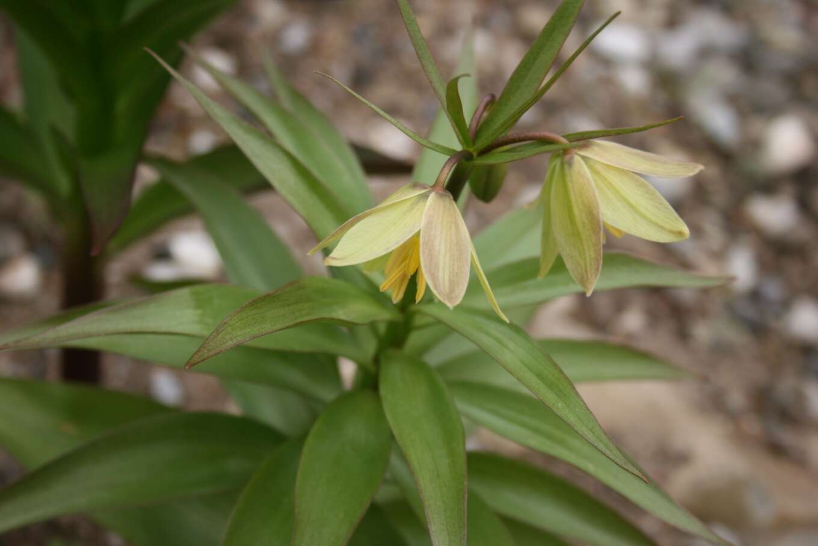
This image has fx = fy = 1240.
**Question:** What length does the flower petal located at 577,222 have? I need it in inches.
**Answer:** 1.6 inches

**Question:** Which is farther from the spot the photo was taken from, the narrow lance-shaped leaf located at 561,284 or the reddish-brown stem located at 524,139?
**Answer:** the narrow lance-shaped leaf

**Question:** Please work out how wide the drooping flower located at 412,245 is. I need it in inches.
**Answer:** 1.6 inches

